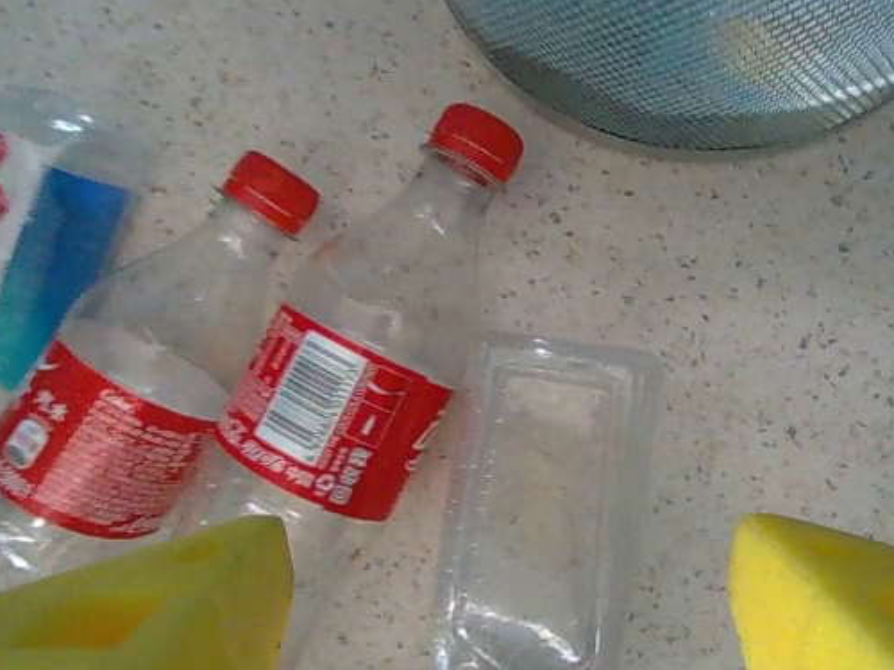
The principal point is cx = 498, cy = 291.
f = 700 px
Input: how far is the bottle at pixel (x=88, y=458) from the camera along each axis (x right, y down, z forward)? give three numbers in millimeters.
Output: [-120, 49, 204]
